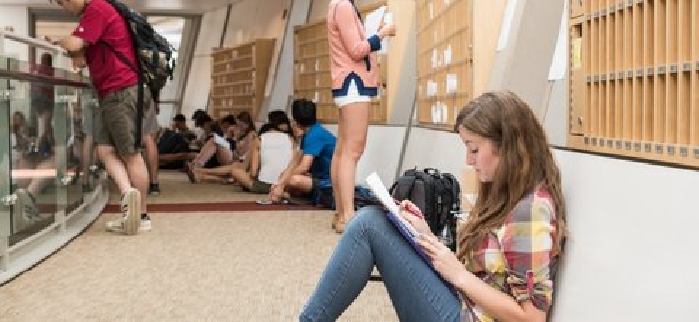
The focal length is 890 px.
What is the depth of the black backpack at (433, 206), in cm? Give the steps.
Endpoints: (389, 188), (454, 247)
Actual size: about 31.2 cm
Size in the image = sqrt((454 - 389)^2 + (247 - 188)^2) = 88 px
Distance from the camera = focal length * actual size / size in the image = 890 * 31.2 / 88 = 315.5 cm
